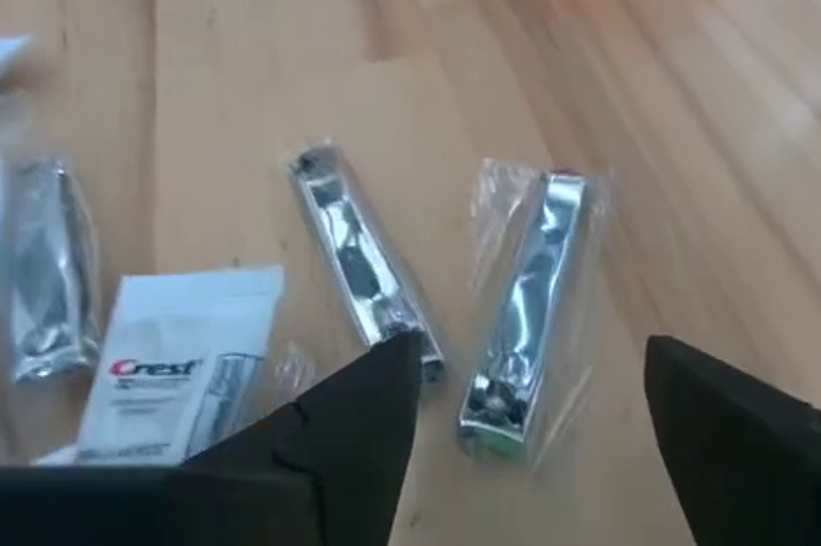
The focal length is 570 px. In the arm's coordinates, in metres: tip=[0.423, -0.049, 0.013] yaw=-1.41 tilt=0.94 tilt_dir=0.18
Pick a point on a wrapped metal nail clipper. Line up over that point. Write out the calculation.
Wrapped metal nail clipper: at (518, 319)
Going straight down, the gripper lands at: (543, 384)
Error right in the image ≈ -0.005 m
Error up in the image ≈ 0.015 m
Image right, in the arm's axes = (cos(yaw), sin(yaw)) = (cos(-1.41), sin(-1.41)) = (0.160, -0.987)
Image up, in the arm's axes = (-sin(yaw), cos(yaw)) = (0.987, 0.160)
Move = error right × image right + error up × image up = -0.005 × (0.160, -0.987) + 0.015 × (0.987, 0.160) = (0.014, 0.007) m
Goal = tip + move = (0.423, -0.049) + (0.014, 0.007) = (0.437, -0.042) m
Distance to move = √(0.014² + 0.007²) = 0.016 m
Lined up before the move (within 0.02 m)? 0.016 < 0.02, so yes
